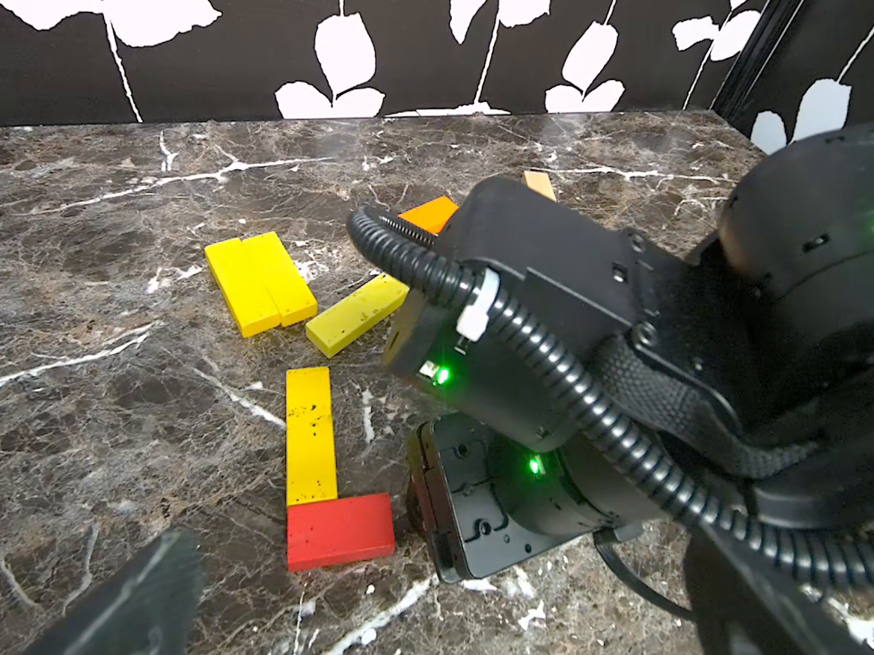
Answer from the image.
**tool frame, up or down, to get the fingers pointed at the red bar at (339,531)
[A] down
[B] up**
A

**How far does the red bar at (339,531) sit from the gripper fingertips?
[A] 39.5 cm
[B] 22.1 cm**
B

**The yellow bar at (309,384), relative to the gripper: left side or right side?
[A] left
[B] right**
A

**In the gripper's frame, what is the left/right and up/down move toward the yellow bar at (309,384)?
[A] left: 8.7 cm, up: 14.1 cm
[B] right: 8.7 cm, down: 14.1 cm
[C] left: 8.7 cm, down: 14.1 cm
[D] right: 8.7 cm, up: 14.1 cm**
C

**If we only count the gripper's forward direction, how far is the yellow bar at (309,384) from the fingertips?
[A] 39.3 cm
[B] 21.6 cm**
B

